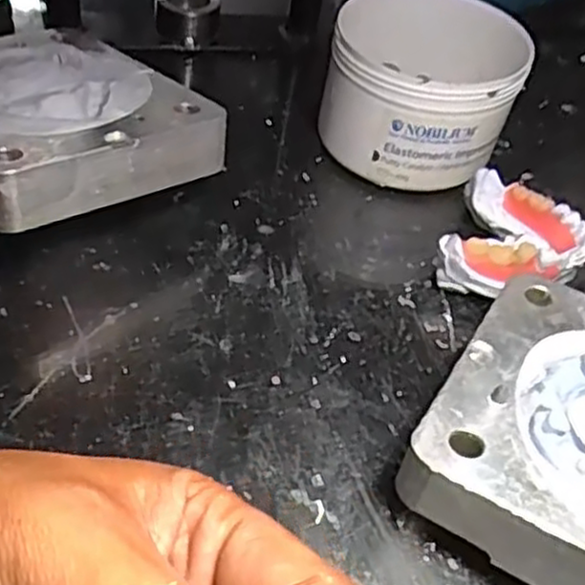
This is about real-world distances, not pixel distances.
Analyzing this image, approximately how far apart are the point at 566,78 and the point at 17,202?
0.35 metres

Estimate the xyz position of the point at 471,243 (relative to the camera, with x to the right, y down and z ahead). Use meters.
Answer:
(0.073, -0.020, 0.319)

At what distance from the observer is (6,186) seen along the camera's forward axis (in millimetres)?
256

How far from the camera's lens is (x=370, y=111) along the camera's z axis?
35.1 cm

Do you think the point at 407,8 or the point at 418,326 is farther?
the point at 407,8

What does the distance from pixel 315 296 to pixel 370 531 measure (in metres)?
0.11

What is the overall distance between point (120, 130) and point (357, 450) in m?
0.15

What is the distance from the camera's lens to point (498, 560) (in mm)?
236

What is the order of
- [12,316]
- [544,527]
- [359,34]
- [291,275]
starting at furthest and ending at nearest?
[359,34], [291,275], [12,316], [544,527]

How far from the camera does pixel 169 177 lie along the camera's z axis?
307 millimetres

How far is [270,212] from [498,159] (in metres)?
0.13

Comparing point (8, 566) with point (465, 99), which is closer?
point (8, 566)

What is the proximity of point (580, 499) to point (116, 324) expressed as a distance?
0.18 m

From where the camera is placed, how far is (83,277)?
30.9 cm

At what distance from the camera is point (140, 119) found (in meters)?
0.30

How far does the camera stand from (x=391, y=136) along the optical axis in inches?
13.88

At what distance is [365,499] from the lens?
0.844 feet

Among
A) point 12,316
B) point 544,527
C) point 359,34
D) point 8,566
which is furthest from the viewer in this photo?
point 359,34

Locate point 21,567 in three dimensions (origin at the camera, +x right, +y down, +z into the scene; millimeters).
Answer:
(-41, 41, 105)

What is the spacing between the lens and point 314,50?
44.6 centimetres

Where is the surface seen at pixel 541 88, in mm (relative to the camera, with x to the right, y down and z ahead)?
(145, -119, 467)

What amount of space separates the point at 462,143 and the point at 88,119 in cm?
17.0

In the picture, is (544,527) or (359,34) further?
(359,34)
